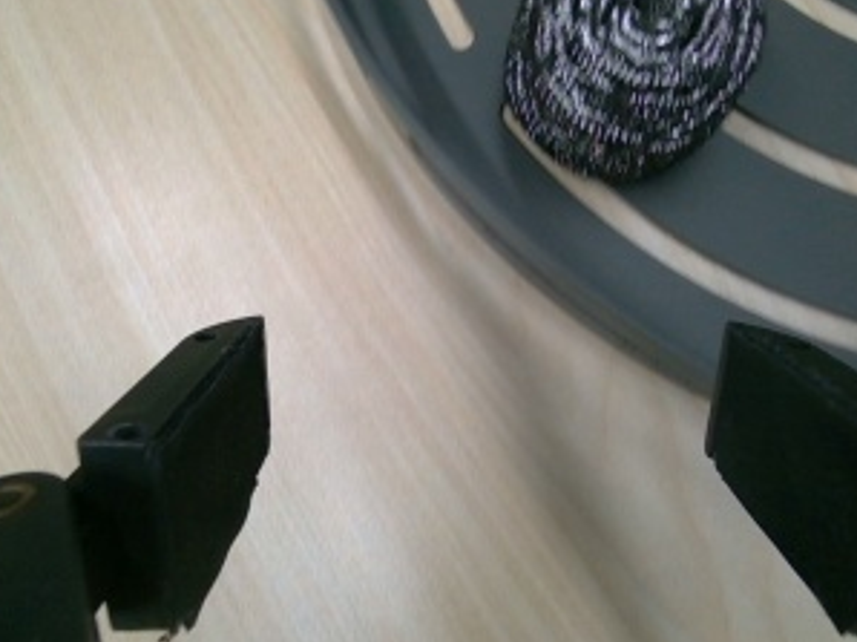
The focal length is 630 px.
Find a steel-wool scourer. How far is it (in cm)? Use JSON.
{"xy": [631, 70], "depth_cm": 14.0}
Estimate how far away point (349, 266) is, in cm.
18.2
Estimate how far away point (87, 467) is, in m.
0.07
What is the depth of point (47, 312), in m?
0.19
